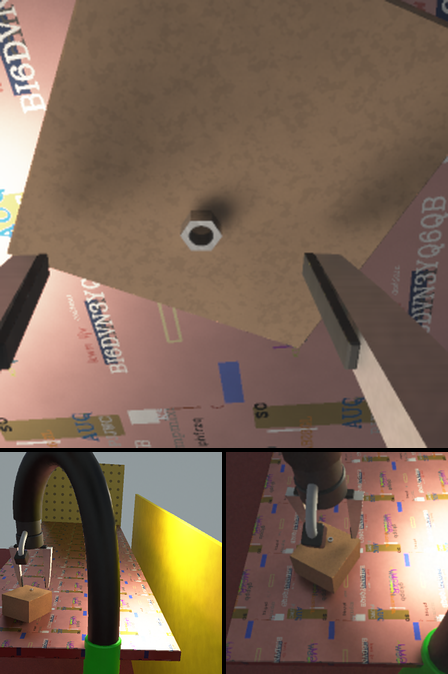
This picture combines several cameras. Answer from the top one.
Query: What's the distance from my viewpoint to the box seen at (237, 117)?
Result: 11.4 centimeters
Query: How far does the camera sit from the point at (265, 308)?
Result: 15.1 centimeters
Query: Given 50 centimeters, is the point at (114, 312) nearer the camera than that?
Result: yes
